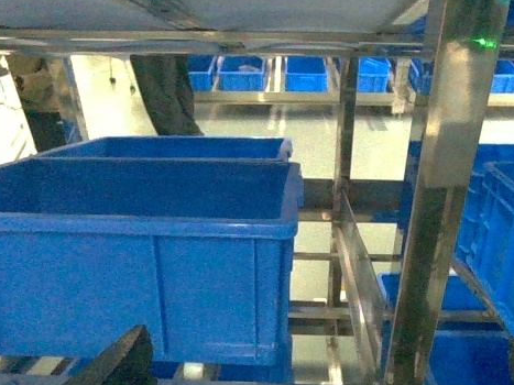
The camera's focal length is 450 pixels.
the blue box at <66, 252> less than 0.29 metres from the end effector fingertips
no
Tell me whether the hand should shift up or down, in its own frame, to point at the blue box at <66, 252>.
down
